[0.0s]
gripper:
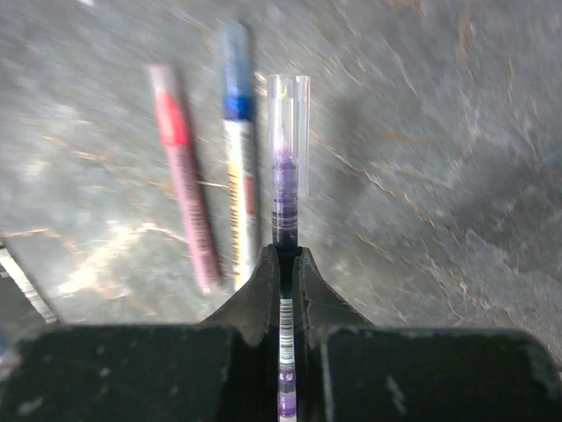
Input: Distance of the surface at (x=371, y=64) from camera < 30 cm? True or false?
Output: true
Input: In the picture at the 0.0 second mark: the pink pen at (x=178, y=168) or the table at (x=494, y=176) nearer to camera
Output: table
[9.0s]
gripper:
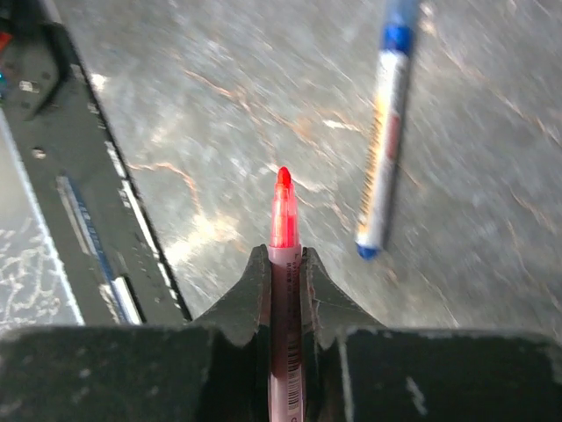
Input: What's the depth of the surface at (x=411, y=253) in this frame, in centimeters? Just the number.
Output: 17.5
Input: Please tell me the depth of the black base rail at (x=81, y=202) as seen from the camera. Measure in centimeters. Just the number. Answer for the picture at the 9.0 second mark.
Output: 30.8
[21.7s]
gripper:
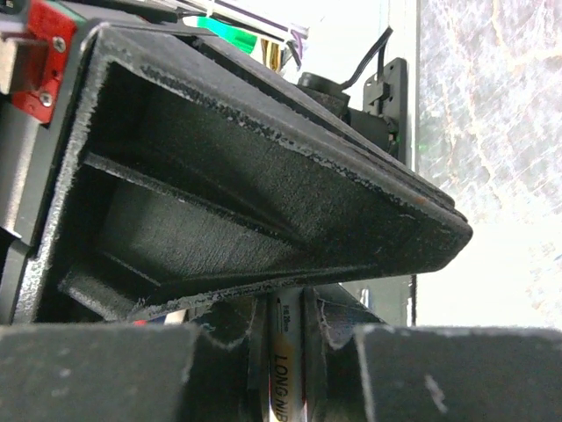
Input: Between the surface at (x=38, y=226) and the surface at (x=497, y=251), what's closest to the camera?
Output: surface at (x=38, y=226)
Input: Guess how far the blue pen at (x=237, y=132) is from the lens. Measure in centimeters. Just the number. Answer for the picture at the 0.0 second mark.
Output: 17.9
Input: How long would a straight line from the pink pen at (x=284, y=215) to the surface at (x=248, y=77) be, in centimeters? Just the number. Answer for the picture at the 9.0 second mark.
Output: 12.1
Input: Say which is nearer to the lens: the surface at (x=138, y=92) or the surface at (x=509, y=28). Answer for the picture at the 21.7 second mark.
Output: surface at (x=138, y=92)
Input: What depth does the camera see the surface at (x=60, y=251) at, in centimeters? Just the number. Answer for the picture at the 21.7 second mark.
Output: 8.3
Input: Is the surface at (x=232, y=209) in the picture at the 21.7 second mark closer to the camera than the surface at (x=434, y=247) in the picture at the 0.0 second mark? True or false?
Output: true
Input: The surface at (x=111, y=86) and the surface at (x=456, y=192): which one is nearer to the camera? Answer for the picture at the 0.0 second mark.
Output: surface at (x=456, y=192)
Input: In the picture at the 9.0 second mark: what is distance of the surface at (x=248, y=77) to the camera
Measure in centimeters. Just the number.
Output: 21.2
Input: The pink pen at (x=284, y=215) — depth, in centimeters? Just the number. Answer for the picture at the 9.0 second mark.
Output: 12.0
